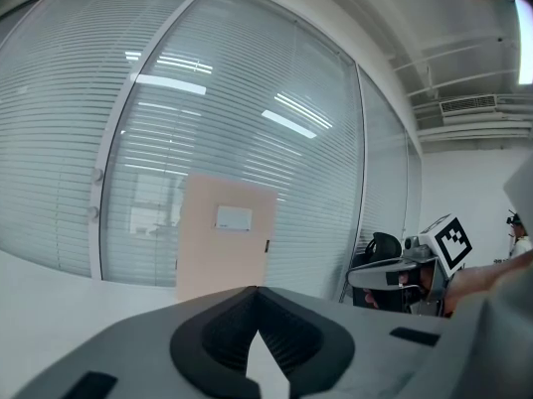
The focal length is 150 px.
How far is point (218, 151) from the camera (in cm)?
43.7
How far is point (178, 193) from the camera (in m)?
0.399
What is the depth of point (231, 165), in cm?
45.9
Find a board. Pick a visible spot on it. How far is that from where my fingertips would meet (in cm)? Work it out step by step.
Where the fingertips would meet: at (268, 282), depth ~ 11.0 cm
Board: at (224, 242), depth ~ 36.4 cm
Forward = object depth - fingertip depth = 36.4 - 11.0 = 25.4 cm
Right of the fingertips ~ -9.1 cm
Down from the fingertips ~ 1.8 cm
Straight-line distance = sqrt(forward**2 + right**2 + down**2) = sqrt(25.4**2 + (-9.1)**2 + 1.8**2) = 27.0 cm
